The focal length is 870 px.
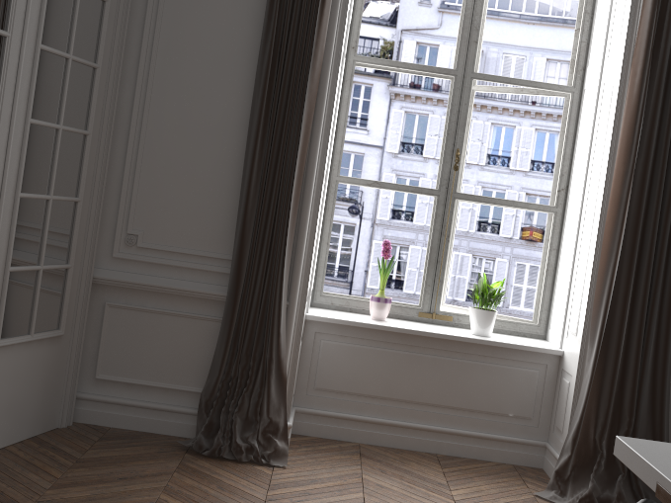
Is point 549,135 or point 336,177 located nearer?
point 336,177

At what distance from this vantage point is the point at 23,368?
13.6ft

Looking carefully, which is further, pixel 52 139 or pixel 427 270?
pixel 427 270

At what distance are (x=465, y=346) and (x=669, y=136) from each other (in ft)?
5.23

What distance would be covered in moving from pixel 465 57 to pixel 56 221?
257cm

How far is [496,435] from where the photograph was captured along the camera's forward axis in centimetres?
502

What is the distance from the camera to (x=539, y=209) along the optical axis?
17.3 ft

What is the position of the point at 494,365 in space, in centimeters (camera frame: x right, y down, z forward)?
(91, 65, 501)

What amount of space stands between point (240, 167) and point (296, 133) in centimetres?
36

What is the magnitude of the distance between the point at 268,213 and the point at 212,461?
4.16 ft

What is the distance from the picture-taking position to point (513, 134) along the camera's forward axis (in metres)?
8.09

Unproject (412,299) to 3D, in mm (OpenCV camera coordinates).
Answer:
(725, 453, 8214)

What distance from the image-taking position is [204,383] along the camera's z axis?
4.67 meters

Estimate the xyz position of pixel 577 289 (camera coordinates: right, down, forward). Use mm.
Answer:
(1344, 208, 4840)

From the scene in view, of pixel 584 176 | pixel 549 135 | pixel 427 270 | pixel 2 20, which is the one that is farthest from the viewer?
pixel 549 135

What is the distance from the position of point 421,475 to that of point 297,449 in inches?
26.6

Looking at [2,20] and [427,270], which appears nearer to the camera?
[2,20]

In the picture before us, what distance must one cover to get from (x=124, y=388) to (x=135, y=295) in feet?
1.63

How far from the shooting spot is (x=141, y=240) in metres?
4.63

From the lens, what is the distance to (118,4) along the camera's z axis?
4.39 meters

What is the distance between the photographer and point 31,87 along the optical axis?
3838 mm

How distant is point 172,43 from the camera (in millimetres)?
4578

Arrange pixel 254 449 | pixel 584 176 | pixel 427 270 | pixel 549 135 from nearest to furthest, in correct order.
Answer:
pixel 254 449
pixel 584 176
pixel 427 270
pixel 549 135
